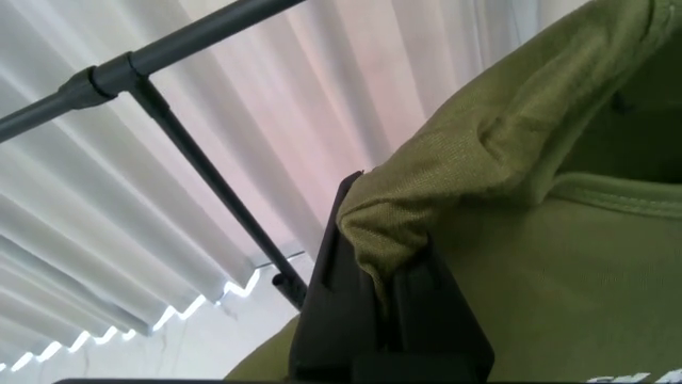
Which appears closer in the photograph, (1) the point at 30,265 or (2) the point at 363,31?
(2) the point at 363,31

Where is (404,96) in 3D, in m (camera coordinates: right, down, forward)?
(0.225, -0.337, 1.191)

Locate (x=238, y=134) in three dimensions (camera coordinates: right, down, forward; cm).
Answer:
(-34.8, -20.6, 119.6)

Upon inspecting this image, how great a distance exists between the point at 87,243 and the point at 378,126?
125.3 centimetres

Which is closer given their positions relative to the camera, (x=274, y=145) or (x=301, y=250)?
(x=274, y=145)

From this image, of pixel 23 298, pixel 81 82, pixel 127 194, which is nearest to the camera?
pixel 81 82

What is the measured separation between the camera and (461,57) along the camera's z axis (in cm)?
111.0

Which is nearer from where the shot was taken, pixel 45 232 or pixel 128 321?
pixel 45 232

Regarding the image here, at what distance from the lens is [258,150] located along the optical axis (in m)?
1.260

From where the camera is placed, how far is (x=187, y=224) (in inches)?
55.48

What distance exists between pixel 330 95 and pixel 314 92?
0.054 m

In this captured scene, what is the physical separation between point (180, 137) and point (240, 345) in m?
1.237

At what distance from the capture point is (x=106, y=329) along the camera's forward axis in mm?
1741

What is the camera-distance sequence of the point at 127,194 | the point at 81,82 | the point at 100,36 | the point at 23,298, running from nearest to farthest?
the point at 81,82
the point at 100,36
the point at 127,194
the point at 23,298

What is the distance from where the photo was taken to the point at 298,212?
1447 millimetres

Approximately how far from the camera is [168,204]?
1343mm

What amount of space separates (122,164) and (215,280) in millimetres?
679

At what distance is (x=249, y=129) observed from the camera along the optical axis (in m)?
1.214

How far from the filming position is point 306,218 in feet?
4.863

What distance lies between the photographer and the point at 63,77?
1.007 meters

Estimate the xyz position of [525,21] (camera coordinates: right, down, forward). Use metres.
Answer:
(0.542, -0.501, 0.995)

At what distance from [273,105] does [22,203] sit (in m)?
0.981

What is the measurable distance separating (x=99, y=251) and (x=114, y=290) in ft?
0.792
